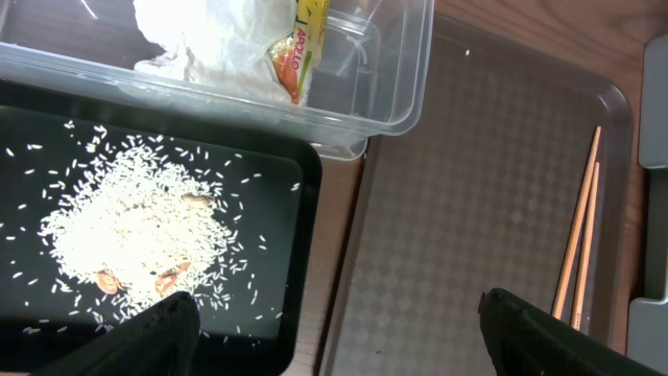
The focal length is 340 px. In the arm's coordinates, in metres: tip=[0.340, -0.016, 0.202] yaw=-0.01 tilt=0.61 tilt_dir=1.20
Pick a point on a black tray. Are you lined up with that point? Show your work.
Black tray: at (36, 109)
Where the gripper would land if it went straight down: (277, 252)
Offset right in the image ≈ -0.192 m
Offset up in the image ≈ 0.111 m
Image right, in the arm's axes = (cos(yaw), sin(yaw)) = (cos(-0.01), sin(-0.01)) = (1.000, -0.010)
Image up, in the arm's axes = (-sin(yaw), cos(yaw)) = (0.010, 1.000)
Move = offset right * image right + offset up * image up = -0.192 * (1.000, -0.010) + 0.111 * (0.010, 1.000) = (-0.191, 0.113) m
New position = tip + move = (0.340, -0.016) + (-0.191, 0.113) = (0.149, 0.097) m
Distance to move = sqrt((-0.191)^2 + 0.113^2) = 0.222 m
Lined up (within 0.02 m)? 0.222 >= 0.02, so no
